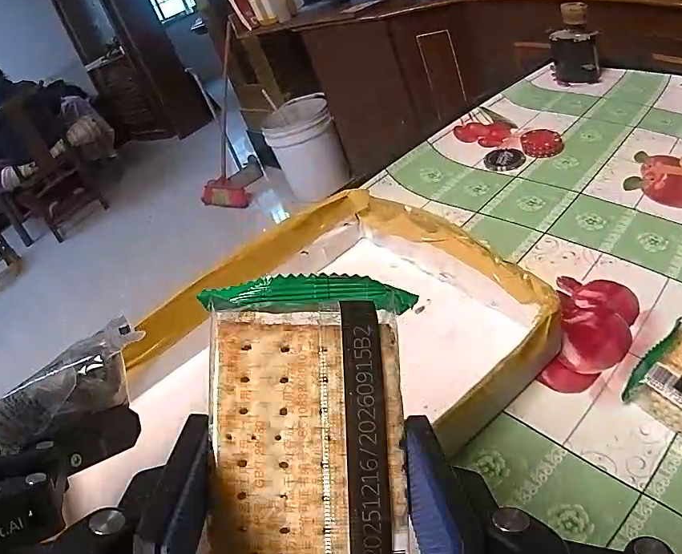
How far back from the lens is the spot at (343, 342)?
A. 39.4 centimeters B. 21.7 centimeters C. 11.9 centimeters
C. 11.9 centimeters
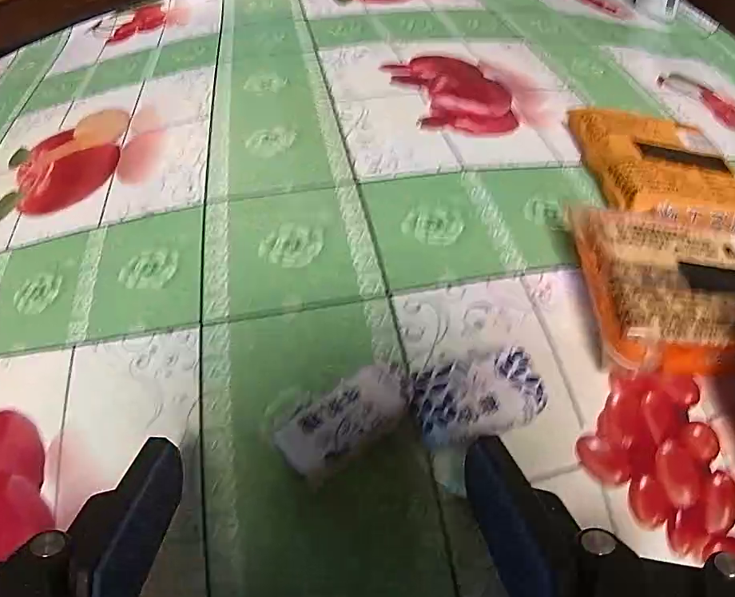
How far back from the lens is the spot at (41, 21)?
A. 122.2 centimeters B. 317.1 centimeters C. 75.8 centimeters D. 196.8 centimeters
C. 75.8 centimeters
